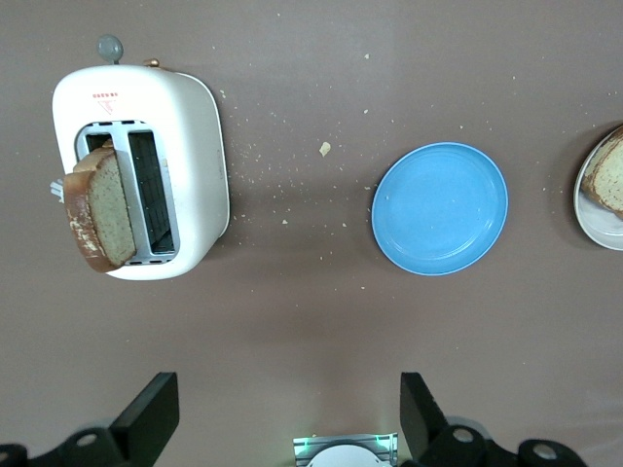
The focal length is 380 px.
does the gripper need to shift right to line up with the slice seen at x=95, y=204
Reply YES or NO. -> NO
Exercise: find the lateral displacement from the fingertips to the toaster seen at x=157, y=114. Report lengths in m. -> 0.142 to the left
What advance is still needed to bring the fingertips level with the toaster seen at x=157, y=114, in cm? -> 21.3
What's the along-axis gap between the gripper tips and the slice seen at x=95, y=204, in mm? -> 174
